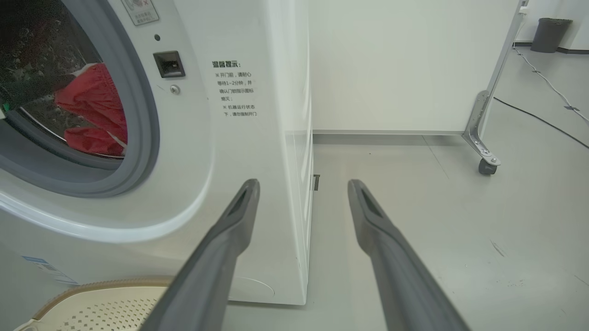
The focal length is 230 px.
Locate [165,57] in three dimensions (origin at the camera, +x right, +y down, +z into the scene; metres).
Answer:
(-0.108, -0.104, 0.190)

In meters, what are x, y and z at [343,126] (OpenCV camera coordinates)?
(0.189, -0.201, 0.851)

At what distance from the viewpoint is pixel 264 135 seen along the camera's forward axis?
0.689ft

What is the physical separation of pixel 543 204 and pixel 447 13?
0.612 metres

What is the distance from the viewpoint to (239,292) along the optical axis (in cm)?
43.2

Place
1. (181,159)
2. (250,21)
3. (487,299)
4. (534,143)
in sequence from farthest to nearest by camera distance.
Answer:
(534,143)
(487,299)
(181,159)
(250,21)

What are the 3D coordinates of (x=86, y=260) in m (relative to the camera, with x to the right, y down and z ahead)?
(-0.381, 0.151, 0.401)

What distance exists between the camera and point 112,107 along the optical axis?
310mm

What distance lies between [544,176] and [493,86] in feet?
1.137

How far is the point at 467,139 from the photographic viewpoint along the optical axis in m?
0.809

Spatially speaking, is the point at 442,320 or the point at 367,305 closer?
the point at 442,320

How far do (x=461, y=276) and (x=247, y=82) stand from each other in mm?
594

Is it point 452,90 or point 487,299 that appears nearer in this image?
point 487,299

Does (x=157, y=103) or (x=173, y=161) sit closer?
(x=157, y=103)

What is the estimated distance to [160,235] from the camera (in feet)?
1.070

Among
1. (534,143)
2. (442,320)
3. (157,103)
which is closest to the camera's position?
(442,320)

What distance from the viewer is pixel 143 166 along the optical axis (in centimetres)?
26.5

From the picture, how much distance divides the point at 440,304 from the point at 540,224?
81.3 centimetres

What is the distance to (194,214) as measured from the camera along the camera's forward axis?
291 millimetres

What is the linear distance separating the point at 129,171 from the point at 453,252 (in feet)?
2.204

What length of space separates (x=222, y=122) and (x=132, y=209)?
0.227 meters

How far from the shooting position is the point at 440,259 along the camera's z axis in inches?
20.64

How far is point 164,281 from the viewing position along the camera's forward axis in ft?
1.251
